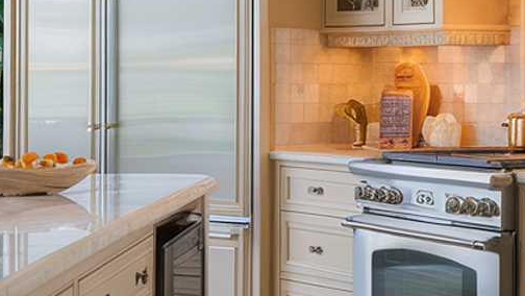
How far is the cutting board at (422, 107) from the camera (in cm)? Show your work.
Edges: (396, 65), (423, 137)
Actual size ≈ 36.6 cm
Size in pixels = √((423 - 396)² + (137 - 65)²) = 77 px
Focal length ≈ 1150 px
Distance = focal length · actual size / size in pixels = 1150 · 36.6 / 77 = 546.6 cm
